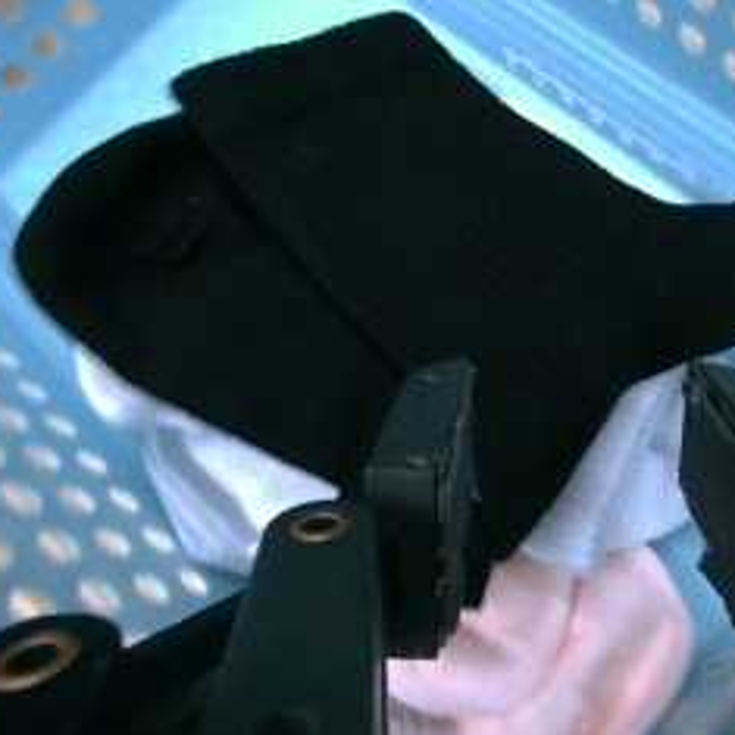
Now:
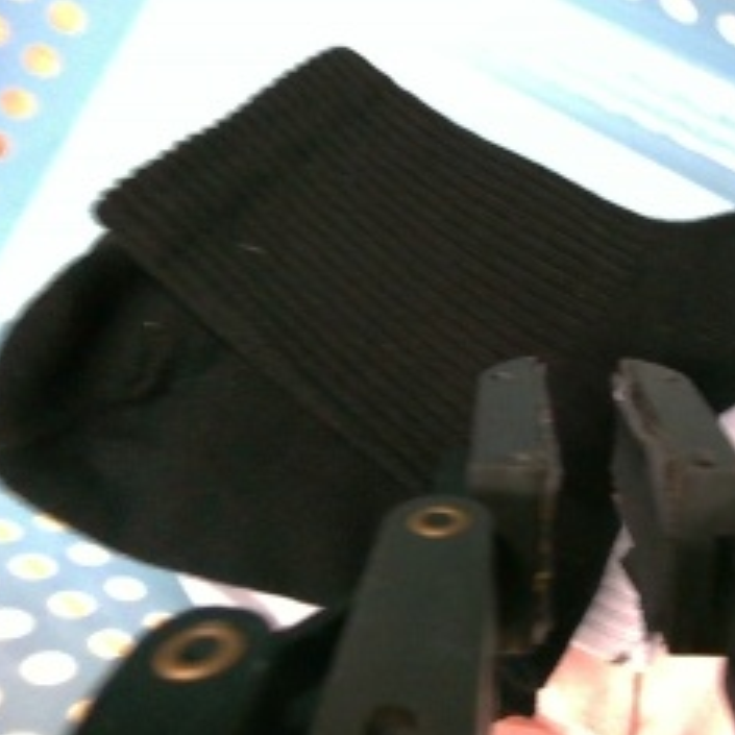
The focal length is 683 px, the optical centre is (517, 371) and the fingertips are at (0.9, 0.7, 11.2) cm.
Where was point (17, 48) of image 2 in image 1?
out of view
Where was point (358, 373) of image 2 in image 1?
[382, 273]
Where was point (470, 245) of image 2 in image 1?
[496, 188]
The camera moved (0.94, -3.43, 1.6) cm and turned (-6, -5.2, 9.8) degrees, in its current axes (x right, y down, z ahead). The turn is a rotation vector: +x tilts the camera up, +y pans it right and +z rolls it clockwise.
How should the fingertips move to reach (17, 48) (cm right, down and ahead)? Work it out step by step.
Same point in image 1: out of view, so can't triangulate
Estimated depth ≈ 19.7 cm
Right of the camera ≈ -14.6 cm
Down from the camera ≈ -9.4 cm
Offset = (right, down, depth) - fingertips = (-14.6, -9.4, 19.7) - (0.9, 0.7, 11.2) = (-15.5, -10.1, 8.5) cm
Between the fingers? no
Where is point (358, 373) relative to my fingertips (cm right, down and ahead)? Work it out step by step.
Same point in image 1: (382, 273)
Lens distortion: small
Without the rotation = (382, 273) rotated by (6, 5.2, -9.8) degrees = (422, 220)
Shift in y = 220 - 373 = -153 px
Pixels from centre = 220 - 371 = -151 px
Depth = (focal length · move down - pixels from centre · move ahead) / shift = (683 · (-3.43) - (-151) · 1.6) / (-153) = (-2342.69 - (-241.6)) / (-153) = -2101.09 / (-153) = 13.7 cm
Right of the camera = (x - centre x) · depth / focal length = (358 - 517) · 13.7 / 683 = -3.2 cm
Down from the camera = (y - centre y) · depth / focal length = (373 - 371) · 13.7 / 683 = 0.0 cm
Offset = (right, down, depth) - fingertips = (-3.2, 0.0, 13.7) - (0.9, 0.7, 11.2) = (-4.1, -0.7, 2.5) cm
Between the fingers? no
